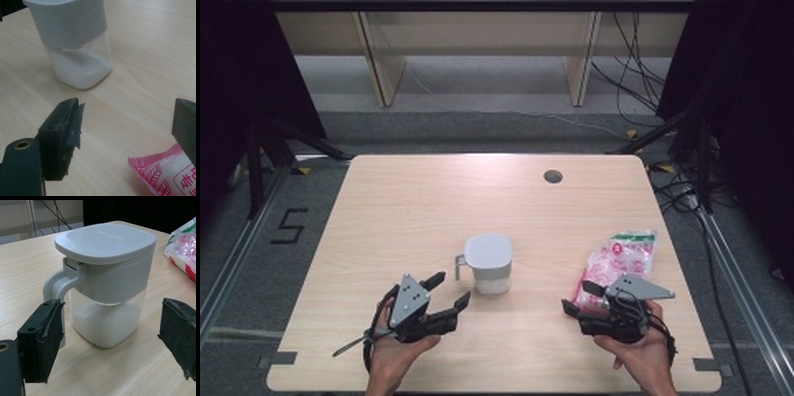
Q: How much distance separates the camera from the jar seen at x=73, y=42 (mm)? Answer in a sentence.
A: The jar seen at x=73, y=42 appears at a camera distance of 195 mm.
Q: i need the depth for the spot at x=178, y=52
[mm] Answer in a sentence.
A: The distance from the camera to the spot at x=178, y=52 is 278 mm.
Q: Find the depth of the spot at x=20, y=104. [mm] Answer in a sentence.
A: In camera coordinates, the spot at x=20, y=104 has a depth of 249 mm.
